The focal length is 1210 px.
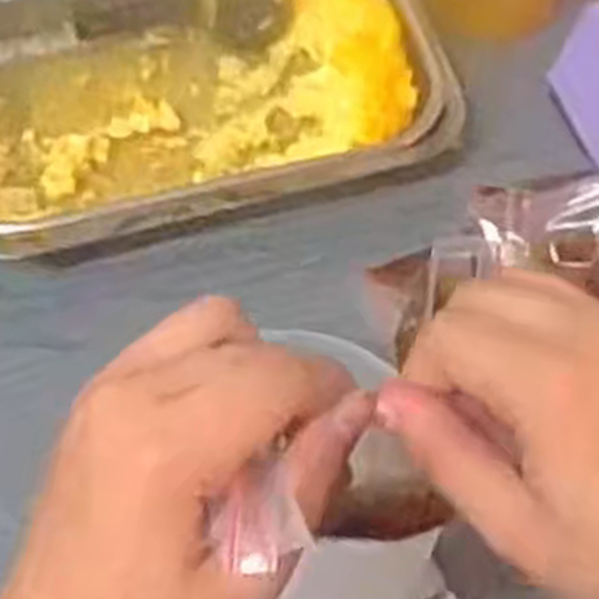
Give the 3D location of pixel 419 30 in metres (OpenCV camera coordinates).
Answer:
(0.073, -0.164, 0.726)

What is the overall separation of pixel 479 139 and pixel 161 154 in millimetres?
212

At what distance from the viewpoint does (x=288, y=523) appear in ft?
1.03

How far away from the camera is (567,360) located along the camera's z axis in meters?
0.30

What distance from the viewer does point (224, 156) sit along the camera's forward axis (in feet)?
2.41

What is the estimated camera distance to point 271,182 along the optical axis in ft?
2.22

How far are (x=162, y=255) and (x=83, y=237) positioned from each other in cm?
5.7

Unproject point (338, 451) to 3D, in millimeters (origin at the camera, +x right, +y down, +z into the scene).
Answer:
(11, 40, 328)

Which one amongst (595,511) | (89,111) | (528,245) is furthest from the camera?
(89,111)

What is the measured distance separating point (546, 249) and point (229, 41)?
0.25 m

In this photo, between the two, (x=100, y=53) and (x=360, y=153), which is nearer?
(x=360, y=153)

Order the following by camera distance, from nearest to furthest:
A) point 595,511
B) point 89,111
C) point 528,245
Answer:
point 595,511 → point 528,245 → point 89,111

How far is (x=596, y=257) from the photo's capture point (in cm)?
66.8

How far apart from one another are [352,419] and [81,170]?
1.431 feet

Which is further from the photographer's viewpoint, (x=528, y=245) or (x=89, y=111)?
(x=89, y=111)

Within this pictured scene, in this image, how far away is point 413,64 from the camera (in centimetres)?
72.1

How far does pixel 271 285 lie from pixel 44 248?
0.443 feet

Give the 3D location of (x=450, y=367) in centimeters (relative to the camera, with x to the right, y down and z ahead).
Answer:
(4.0, 1.8, 32.4)

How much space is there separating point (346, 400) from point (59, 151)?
0.45 m

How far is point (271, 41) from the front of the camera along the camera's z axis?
0.77 m

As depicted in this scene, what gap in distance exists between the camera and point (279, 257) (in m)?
0.73

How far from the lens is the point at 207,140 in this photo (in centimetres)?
74.3

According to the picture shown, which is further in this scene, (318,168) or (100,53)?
(100,53)
